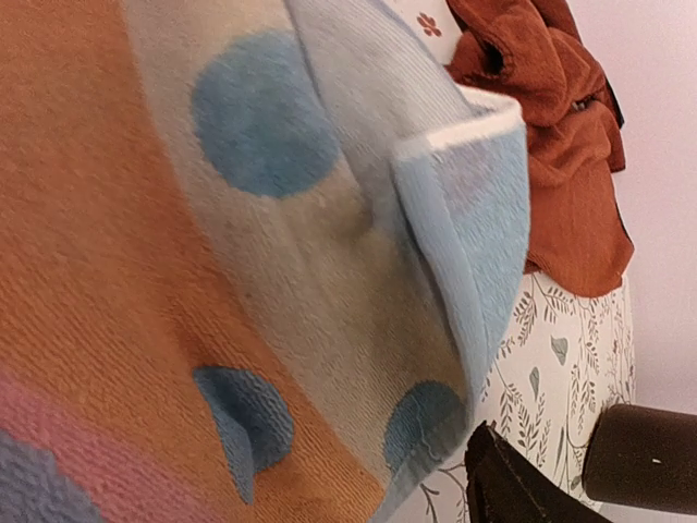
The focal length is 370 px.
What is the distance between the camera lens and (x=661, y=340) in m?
0.334

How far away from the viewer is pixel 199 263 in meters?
0.092

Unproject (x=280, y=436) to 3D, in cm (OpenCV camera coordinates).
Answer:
(-2.0, 5.2, 9.8)

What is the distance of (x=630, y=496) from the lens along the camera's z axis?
0.685 feet

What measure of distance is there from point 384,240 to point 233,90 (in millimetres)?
63

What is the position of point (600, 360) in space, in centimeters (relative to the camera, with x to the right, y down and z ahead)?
(22.1, 8.9, 26.8)

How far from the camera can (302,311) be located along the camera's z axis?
0.352ft

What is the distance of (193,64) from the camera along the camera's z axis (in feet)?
0.287

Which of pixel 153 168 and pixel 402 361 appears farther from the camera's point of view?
pixel 402 361

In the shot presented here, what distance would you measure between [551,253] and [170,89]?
196mm

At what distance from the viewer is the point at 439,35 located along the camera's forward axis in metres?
0.173

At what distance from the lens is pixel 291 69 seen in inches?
3.71

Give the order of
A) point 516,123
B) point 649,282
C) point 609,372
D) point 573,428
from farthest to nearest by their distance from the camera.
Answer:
point 649,282 > point 609,372 > point 573,428 > point 516,123

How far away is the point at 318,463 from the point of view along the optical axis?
105mm

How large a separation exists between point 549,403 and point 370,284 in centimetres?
17.9

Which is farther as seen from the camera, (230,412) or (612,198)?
(612,198)

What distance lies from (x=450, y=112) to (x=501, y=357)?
129 mm

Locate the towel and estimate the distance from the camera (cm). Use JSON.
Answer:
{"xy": [217, 272], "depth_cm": 9.5}
